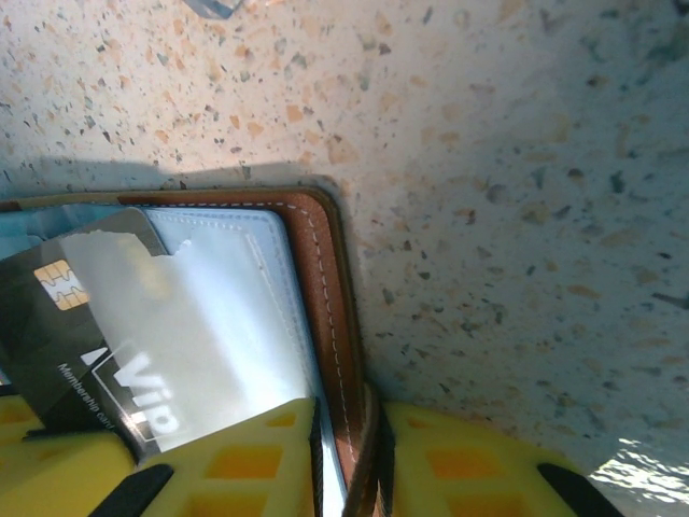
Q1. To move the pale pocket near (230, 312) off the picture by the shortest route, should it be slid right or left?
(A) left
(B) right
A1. (A) left

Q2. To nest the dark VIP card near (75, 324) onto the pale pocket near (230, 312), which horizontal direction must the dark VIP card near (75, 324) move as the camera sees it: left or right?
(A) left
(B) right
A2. (B) right

